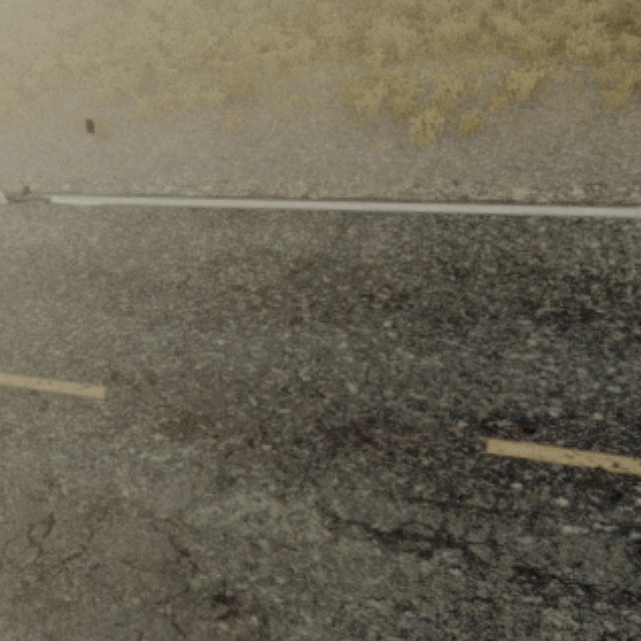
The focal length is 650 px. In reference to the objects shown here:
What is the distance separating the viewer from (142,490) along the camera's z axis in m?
8.60

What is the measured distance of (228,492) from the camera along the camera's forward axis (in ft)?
27.8

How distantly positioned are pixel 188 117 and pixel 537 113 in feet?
20.8

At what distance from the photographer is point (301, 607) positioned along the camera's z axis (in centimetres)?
784

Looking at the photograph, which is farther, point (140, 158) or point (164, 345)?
point (140, 158)

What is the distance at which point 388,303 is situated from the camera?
9.46 metres

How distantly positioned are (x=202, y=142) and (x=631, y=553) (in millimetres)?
8906

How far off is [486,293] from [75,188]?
7642mm

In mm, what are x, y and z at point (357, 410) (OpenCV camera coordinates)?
(414, 1091, 8751)

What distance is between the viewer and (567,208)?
391 inches

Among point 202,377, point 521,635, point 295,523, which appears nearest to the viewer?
point 521,635

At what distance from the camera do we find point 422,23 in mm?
12718

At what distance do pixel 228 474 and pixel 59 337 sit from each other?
3.59 meters

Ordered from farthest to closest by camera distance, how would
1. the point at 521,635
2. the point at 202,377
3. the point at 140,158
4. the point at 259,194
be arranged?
the point at 140,158, the point at 259,194, the point at 202,377, the point at 521,635

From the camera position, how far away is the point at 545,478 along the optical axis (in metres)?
8.15

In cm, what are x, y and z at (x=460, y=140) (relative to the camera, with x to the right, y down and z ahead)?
(230, -309, 1101)

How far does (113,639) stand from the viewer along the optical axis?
790 centimetres

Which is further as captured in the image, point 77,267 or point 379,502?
point 77,267

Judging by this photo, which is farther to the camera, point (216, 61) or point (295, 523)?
point (216, 61)

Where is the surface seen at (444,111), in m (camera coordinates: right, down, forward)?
(2.11, -3.68, 11.28)

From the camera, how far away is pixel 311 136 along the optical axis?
11.5m

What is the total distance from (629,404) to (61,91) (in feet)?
39.9

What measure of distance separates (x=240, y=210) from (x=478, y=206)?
3.76 m
